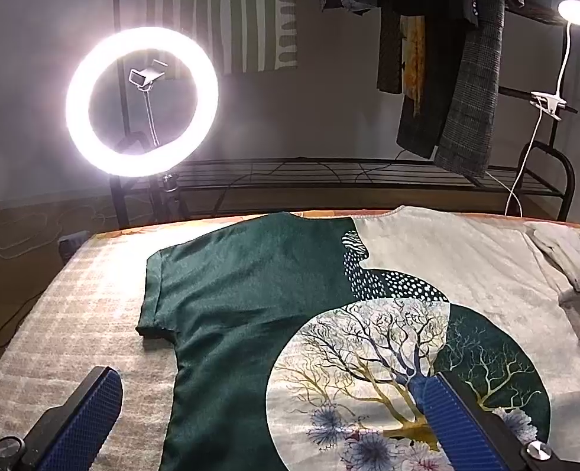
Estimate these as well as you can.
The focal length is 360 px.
distance camera pixel (76, 100)
Round it.
17 in

distance camera pixel (159, 424)
Round it.
11 in

distance camera pixel (311, 347)
Round it.
14 in

distance camera pixel (314, 42)
Round it.
53 in

